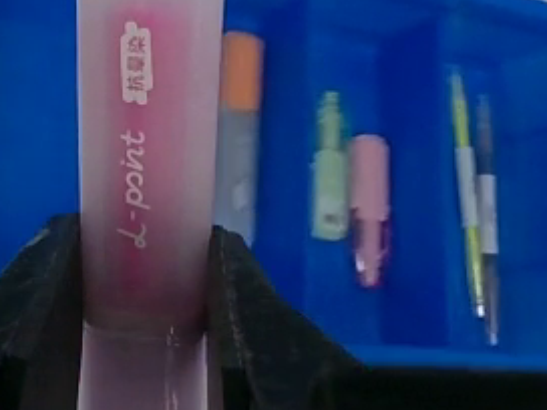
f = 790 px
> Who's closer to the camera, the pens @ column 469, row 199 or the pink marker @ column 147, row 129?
the pink marker
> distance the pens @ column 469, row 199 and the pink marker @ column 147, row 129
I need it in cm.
39.0 centimetres
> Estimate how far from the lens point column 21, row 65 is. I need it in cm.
37.5 centimetres
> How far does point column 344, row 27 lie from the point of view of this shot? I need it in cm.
45.3 centimetres
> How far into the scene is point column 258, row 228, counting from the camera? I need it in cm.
41.1 centimetres
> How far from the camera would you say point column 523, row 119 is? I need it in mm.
492 millimetres
